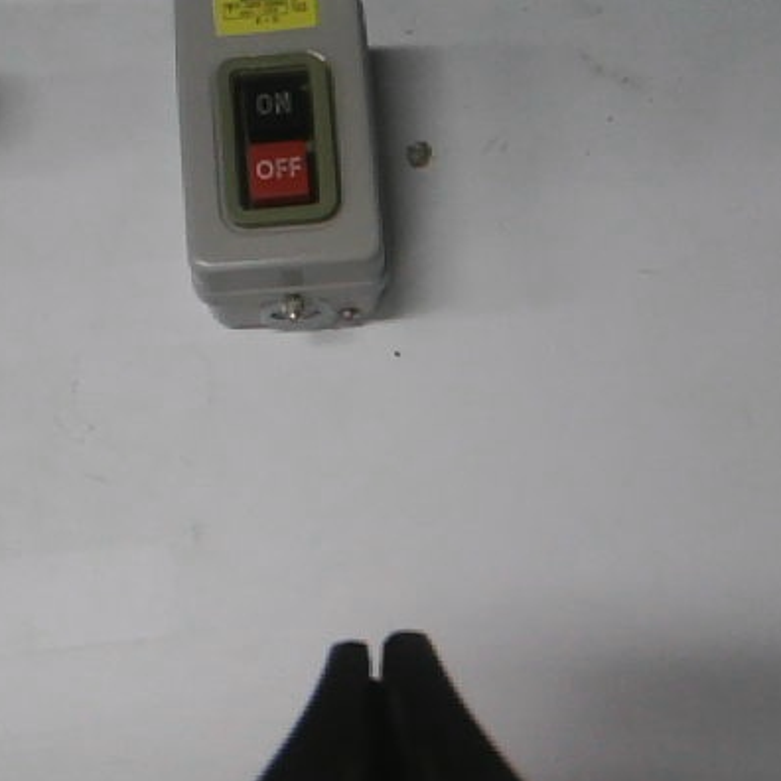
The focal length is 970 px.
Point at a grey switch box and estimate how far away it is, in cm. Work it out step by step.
Position in the image: (281, 184)
Edges: (184, 167), (375, 155)
Span in pixels = √((375 − 184)² + (167 − 155)²) = 191 px
Actual span ≈ 5.6 cm
Distance = focal length × actual span ÷ span in pixels = 970 × 5.6 ÷ 191 = 28.4 cm
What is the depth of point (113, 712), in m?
0.30
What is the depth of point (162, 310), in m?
0.33
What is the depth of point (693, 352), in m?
0.32
